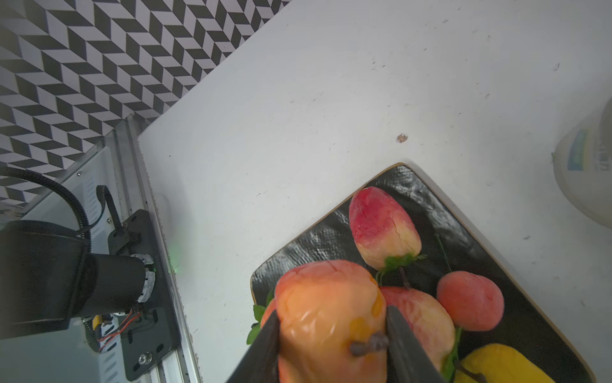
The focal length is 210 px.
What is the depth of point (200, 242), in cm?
27.7
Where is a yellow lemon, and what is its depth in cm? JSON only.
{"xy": [496, 363], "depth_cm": 13.3}
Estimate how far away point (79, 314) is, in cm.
21.2
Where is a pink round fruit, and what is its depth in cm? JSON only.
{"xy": [470, 300], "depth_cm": 15.1}
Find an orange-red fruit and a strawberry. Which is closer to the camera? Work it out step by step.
Orange-red fruit: at (327, 298), depth ≈ 7.4 cm
Strawberry: at (381, 225), depth ≈ 17.2 cm
Comparison: 7.4 < 17.2
Closer to the camera: orange-red fruit
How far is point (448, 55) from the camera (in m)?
0.254
